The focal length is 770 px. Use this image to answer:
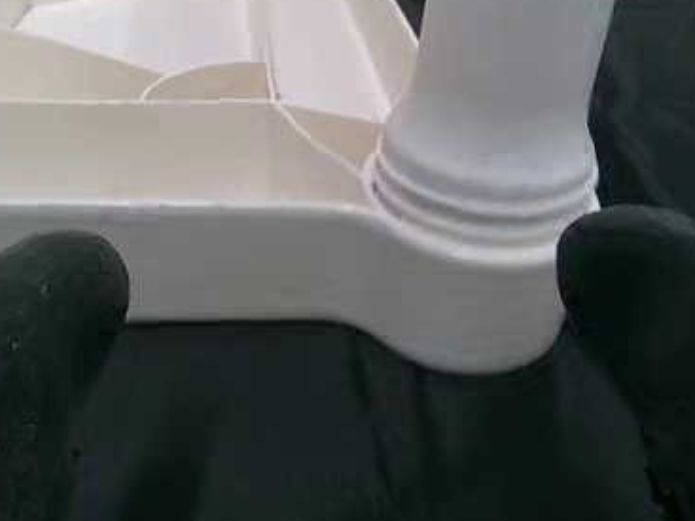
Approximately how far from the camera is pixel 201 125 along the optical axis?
0.178m

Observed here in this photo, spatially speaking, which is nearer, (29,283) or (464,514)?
(29,283)

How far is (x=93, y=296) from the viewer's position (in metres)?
0.085

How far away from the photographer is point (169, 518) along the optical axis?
0.132 m

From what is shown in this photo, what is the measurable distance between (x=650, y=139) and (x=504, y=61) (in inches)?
5.26

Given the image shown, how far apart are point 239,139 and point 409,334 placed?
59 millimetres

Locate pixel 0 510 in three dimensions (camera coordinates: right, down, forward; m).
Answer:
(-0.029, 0.021, 0.064)

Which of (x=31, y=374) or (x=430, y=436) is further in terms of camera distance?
(x=430, y=436)

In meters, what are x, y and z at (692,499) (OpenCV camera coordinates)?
(0.033, 0.023, 0.080)

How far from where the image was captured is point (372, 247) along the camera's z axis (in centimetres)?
15.5

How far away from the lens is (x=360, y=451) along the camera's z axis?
145 mm

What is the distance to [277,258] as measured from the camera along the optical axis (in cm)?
15.8

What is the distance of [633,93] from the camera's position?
0.276m

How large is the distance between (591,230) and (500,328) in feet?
0.193

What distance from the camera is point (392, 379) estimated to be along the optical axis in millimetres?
158

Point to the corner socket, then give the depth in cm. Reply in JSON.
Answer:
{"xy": [478, 222], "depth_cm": 14.5}

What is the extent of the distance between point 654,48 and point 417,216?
213 millimetres

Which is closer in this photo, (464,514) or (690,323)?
(690,323)
